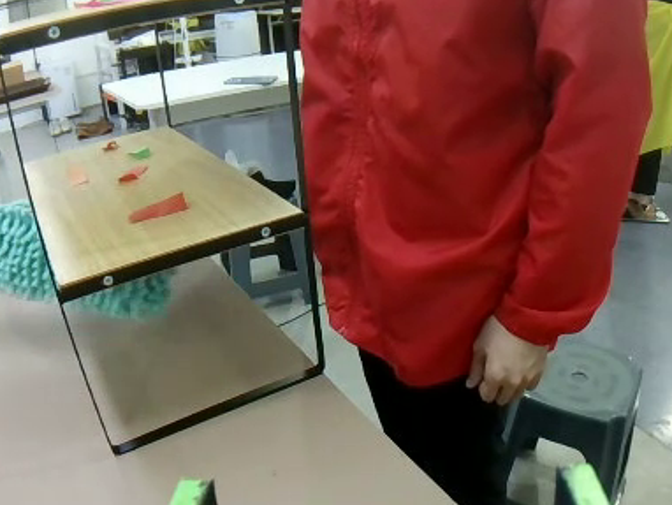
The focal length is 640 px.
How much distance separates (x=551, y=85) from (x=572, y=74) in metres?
0.05

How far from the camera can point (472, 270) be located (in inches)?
23.83

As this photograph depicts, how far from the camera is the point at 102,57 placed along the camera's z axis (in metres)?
5.44

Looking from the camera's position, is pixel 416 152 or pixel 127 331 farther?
pixel 127 331

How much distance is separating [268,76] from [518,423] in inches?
53.87

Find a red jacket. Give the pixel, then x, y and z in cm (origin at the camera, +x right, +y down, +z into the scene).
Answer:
[484,99], at (13.1, -13.8, 54.5)

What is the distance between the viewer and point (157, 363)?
616mm

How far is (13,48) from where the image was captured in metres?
0.35

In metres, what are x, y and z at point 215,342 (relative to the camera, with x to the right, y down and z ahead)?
(-0.127, 0.093, 0.649)

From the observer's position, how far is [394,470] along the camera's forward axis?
18.35 inches

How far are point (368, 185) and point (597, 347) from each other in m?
0.92

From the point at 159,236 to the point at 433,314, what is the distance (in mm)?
291

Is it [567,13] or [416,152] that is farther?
[416,152]

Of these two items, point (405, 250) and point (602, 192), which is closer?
point (602, 192)

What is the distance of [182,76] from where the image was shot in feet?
7.23

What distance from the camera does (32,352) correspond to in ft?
2.11

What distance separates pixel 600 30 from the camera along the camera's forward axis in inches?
17.98

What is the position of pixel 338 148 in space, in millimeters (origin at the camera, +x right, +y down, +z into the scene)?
(2, -116, 698)
